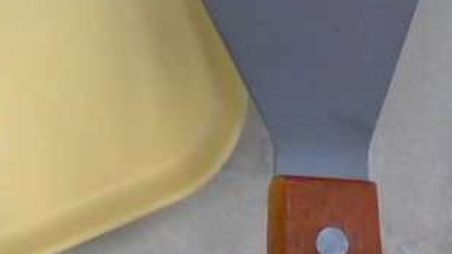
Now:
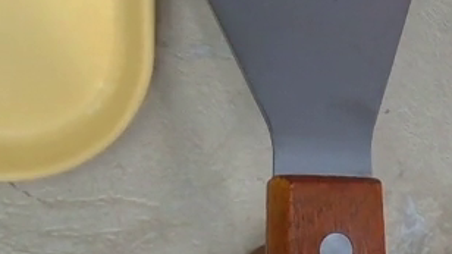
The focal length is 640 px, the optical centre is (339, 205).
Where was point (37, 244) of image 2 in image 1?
out of view
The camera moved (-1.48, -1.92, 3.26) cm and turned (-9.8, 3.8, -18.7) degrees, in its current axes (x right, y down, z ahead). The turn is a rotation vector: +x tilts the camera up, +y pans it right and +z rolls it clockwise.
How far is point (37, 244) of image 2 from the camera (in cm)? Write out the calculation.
Match in image 1: out of view, so can't triangulate
Depth by eye ~ 18.6 cm
